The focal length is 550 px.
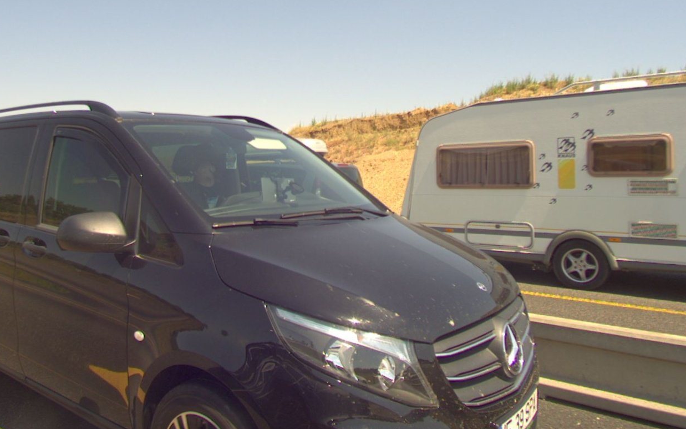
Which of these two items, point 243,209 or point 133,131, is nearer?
point 243,209

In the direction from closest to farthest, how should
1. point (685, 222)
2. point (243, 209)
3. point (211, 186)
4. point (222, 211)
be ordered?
point (222, 211)
point (243, 209)
point (211, 186)
point (685, 222)

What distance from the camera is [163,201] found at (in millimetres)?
3508

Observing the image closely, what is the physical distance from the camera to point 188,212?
357cm

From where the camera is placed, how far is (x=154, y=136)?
455 cm

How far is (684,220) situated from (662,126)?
1.04m

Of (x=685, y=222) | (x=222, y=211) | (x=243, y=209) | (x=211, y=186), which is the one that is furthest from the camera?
(x=685, y=222)

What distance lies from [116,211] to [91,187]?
0.95 feet

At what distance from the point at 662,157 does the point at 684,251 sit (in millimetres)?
1043

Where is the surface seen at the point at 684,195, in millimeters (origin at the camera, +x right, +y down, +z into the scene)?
(3777, -235, 6806)

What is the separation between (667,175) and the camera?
687 cm

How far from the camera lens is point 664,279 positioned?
23.1 feet

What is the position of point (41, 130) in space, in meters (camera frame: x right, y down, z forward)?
(-2.14, -0.57, 3.64)

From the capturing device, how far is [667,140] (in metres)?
6.86

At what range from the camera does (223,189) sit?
4.25 metres

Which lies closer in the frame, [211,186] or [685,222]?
[211,186]

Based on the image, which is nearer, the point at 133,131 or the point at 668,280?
the point at 133,131

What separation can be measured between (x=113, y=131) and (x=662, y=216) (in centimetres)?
615

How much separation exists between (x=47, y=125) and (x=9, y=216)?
0.77 meters

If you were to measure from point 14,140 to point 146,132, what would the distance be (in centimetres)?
118

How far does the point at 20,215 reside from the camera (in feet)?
13.3

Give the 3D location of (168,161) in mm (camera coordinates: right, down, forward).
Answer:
(-1484, -435, 4529)

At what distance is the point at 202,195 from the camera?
4.16 meters
